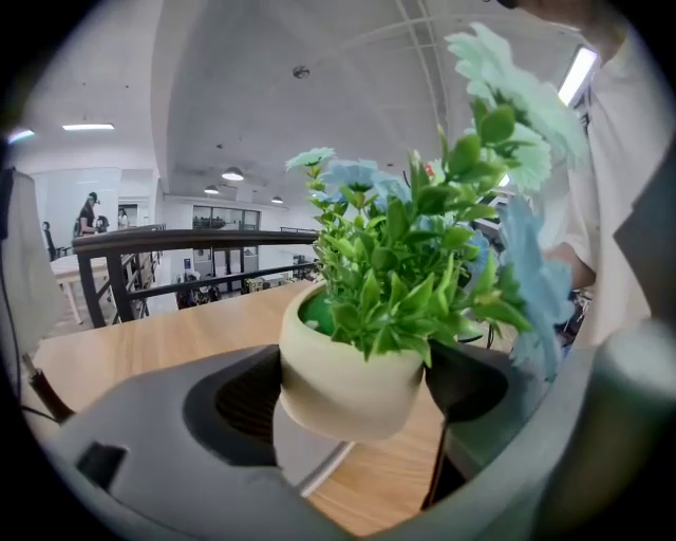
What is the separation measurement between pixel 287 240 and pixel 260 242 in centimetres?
18.1

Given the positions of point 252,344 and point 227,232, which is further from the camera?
point 227,232

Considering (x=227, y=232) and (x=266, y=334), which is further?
(x=227, y=232)

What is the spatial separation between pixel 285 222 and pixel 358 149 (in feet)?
15.06

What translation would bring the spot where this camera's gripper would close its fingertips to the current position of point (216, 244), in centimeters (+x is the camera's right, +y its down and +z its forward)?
(-60.9, -15.1, 49.0)

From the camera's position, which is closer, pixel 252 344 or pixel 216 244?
pixel 252 344

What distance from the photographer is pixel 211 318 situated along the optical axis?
412 millimetres

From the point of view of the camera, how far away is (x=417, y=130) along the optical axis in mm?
2735

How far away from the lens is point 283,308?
0.56m

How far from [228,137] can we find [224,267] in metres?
4.86

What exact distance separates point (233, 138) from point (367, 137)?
334.4cm

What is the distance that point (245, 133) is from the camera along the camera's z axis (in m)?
2.75

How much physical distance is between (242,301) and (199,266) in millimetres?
6642

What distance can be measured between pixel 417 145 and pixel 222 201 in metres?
6.88

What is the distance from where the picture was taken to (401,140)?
126.15 inches

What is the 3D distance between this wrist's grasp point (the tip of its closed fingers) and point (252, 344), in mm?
384

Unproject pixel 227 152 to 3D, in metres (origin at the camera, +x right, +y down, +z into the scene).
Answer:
(-3.458, -3.256, 3.339)

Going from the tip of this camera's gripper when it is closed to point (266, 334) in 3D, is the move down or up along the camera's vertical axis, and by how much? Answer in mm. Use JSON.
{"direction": "down", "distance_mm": 142}

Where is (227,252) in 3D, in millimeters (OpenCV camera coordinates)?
(-5003, -585, 5679)

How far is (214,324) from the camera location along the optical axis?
38.8 centimetres

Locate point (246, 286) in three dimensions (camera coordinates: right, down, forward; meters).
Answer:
(-3.891, 0.798, 5.473)

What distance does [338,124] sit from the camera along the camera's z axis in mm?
2815

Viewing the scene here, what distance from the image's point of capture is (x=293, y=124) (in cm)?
272.3

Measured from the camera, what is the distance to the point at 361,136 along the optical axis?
3.26 metres
